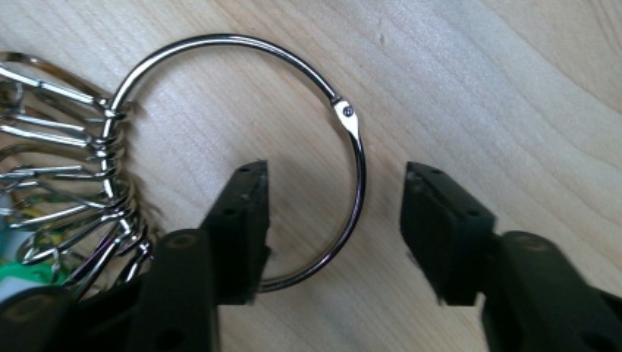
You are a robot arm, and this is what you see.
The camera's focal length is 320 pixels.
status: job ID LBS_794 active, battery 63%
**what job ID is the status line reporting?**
The job ID is LBS_794.

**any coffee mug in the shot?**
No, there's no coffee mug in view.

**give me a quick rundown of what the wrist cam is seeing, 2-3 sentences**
A large shiny metal ring with a hinge lies on a light wood-grain surface, with a bunch of smaller metal rings or clips threaded on its left side. Two black gripper fingers reach in from the bottom, one overlapping the lower part of the large ring and the other to its right. Some green and pale bits are partly visible at the left edge.

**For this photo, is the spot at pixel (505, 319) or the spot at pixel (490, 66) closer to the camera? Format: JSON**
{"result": "spot at pixel (505, 319)"}

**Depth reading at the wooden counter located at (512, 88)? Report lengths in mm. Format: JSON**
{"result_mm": 110}

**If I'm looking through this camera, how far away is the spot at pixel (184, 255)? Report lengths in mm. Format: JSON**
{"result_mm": 63}

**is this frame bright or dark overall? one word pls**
Bright

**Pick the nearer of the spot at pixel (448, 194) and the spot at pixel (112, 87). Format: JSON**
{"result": "spot at pixel (448, 194)"}

